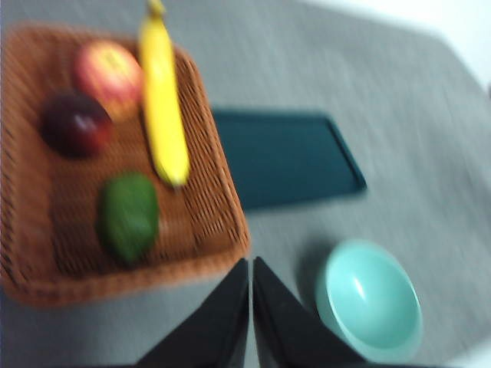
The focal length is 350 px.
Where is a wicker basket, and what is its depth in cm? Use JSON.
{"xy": [55, 261], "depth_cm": 30.4}
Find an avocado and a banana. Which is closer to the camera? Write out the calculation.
Avocado: at (128, 206), depth: about 30.2 cm
Banana: at (161, 99), depth: about 38.3 cm
Compare the depths: 30.2 < 38.3
Answer: avocado
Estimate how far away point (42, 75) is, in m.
0.37
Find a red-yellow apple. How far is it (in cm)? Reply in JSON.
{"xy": [108, 73], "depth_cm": 34.6}
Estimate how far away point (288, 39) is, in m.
0.67
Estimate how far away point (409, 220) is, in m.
0.54
